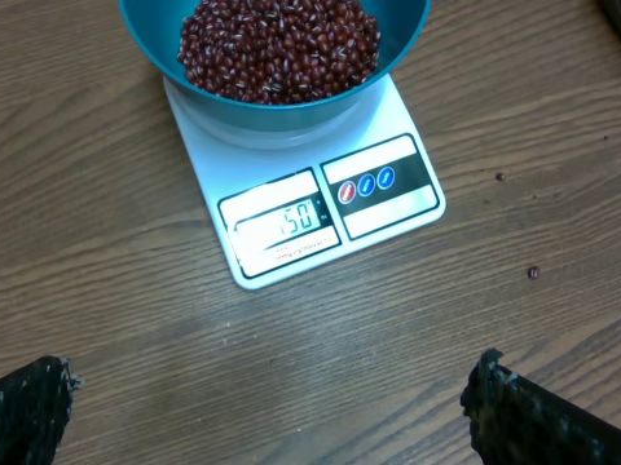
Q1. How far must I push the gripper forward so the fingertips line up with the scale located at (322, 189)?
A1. Moving straight along its axis, the tool tip reaches the level of the scale located at (322, 189) after 0.194 m.

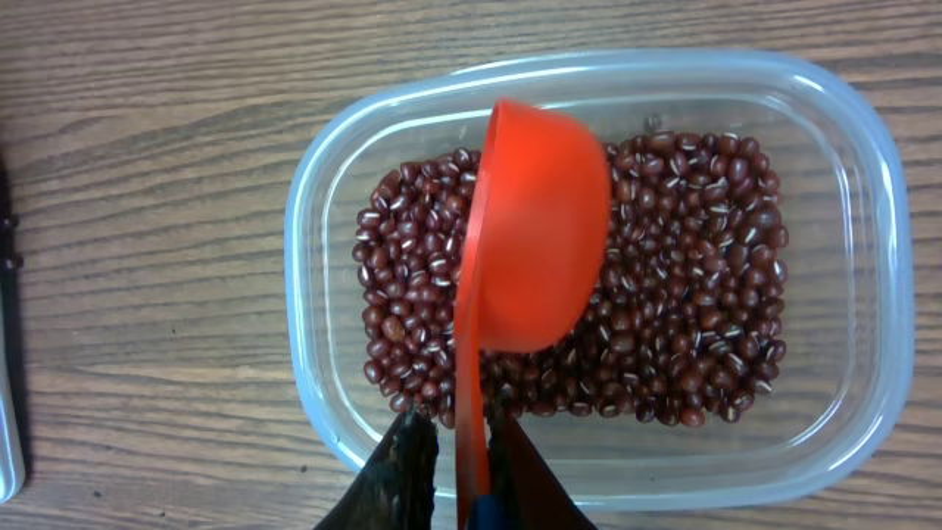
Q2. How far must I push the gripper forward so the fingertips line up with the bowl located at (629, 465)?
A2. Moving straight along its axis, the tool tip reaches the level of the bowl located at (629, 465) after 0.070 m.

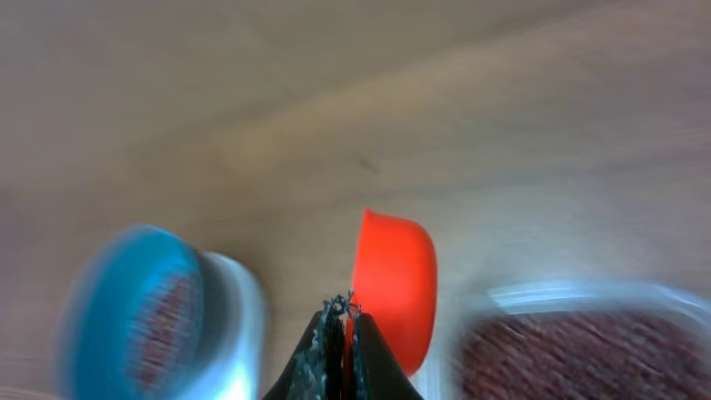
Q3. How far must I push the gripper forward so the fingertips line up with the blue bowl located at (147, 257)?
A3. Moving straight along its axis, the tool tip reaches the level of the blue bowl located at (147, 257) after 0.236 m.

